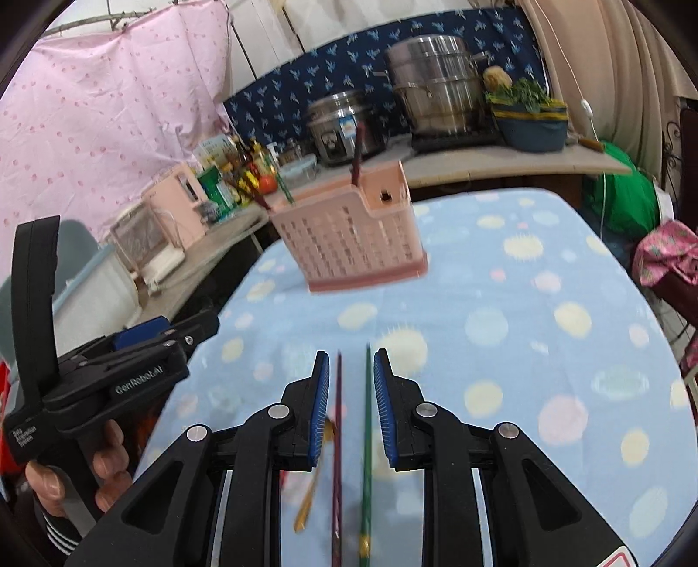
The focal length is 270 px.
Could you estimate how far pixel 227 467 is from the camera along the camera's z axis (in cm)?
6.1

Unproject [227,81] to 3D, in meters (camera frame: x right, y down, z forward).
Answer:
(-0.634, -1.081, 0.955)

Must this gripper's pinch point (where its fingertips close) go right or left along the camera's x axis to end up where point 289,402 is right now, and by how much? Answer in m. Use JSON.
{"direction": "left", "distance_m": 0.022}

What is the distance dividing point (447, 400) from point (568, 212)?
0.405 m

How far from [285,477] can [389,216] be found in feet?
1.005

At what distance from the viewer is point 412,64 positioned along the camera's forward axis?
0.533m

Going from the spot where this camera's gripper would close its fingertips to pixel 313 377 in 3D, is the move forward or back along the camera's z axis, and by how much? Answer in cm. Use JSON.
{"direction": "back", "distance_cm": 3.0}

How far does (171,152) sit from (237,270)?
60.4 cm

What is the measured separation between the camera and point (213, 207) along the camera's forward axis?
81.8 cm

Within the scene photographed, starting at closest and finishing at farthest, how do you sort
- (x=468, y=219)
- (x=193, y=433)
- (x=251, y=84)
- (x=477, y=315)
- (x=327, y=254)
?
(x=193, y=433), (x=477, y=315), (x=327, y=254), (x=468, y=219), (x=251, y=84)

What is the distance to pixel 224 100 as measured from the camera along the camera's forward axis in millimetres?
986

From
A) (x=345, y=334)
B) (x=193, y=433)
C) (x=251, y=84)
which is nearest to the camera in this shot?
(x=193, y=433)

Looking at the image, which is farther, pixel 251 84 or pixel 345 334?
pixel 251 84

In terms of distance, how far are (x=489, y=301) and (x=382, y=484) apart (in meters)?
0.221

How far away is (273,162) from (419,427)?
119.9 cm

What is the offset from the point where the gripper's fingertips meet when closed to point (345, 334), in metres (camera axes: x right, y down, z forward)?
(-0.008, 0.014, 0.198)

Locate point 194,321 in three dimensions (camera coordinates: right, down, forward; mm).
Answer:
(-103, 19, 156)

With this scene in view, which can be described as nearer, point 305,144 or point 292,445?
point 292,445

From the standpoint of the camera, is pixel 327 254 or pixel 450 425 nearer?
pixel 450 425

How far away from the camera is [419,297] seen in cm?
32.8

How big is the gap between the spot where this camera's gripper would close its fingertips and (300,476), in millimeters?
162

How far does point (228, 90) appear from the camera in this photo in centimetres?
99.4

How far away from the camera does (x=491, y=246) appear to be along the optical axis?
0.352 m

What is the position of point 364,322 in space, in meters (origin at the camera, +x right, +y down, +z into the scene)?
(0.016, 0.037, 0.330)

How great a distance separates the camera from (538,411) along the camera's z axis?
17.1cm

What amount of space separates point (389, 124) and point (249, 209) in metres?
0.694

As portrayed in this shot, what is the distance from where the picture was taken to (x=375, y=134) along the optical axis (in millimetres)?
836
